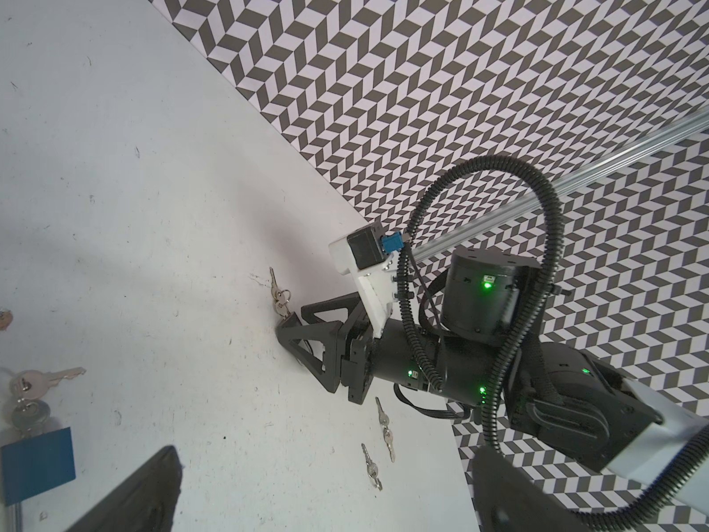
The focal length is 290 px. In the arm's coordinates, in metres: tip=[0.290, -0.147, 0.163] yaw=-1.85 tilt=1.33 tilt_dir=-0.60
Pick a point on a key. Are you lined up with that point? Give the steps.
Key: at (32, 383)
Where the gripper would land if lowered vertically: (107, 508)
Error right in the image ≈ -0.058 m
Error up in the image ≈ 0.045 m
Image right, in the arm's axes = (cos(yaw), sin(yaw)) = (cos(-1.85), sin(-1.85)) = (-0.276, -0.961)
Image up, in the arm's axes = (-sin(yaw), cos(yaw)) = (0.961, -0.276)
Move = error right × image right + error up × image up = -0.058 × (-0.276, -0.961) + 0.045 × (0.961, -0.276) = (0.059, 0.043) m
Target = tip + move = (0.290, -0.147) + (0.059, 0.043) = (0.349, -0.104) m
Length of the move = √(0.059² + 0.043²) = 0.073 m
Lined up (within 0.02 m)? 0.073 ≥ 0.02, so no
